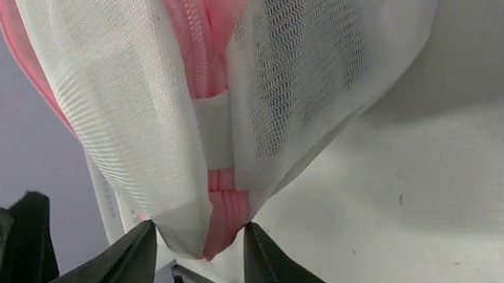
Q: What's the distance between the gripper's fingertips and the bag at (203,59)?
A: My estimate: 2.5 inches.
